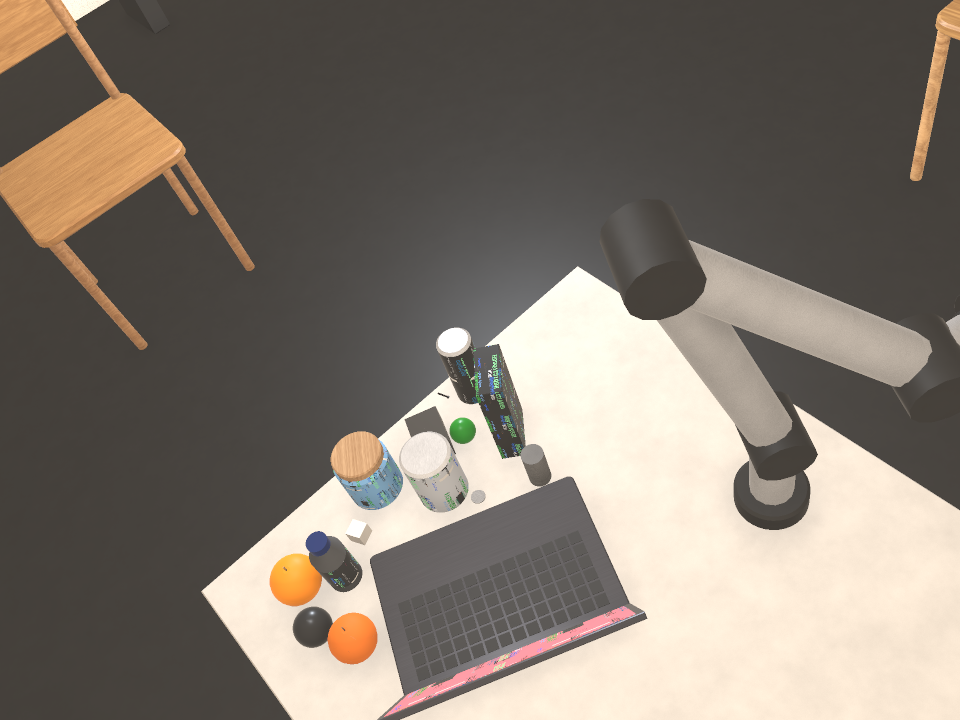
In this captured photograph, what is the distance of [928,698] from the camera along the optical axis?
1012 mm

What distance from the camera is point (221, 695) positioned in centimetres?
190.0

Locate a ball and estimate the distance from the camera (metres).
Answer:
(462, 430), 1.328 metres

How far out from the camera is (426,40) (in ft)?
10.378

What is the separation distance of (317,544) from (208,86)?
259.7cm

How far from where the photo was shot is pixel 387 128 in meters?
2.918

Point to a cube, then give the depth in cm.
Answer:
(358, 532), 128.2 cm

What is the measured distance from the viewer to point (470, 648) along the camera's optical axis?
1157 mm

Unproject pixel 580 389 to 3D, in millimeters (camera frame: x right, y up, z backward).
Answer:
(153, -45, -1367)

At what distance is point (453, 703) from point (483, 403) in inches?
15.10

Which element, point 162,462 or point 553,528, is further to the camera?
point 162,462

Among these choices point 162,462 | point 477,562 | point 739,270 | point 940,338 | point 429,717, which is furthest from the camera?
point 162,462

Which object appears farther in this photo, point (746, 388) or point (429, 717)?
point (429, 717)

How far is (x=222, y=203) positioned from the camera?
2.888 meters

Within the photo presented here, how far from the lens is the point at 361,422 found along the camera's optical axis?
223.9 cm

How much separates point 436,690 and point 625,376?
1.831 feet

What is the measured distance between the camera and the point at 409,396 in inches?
88.68

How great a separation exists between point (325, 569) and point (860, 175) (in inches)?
71.40

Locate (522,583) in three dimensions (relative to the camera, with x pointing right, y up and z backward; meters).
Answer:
(0.056, -0.296, -1.191)
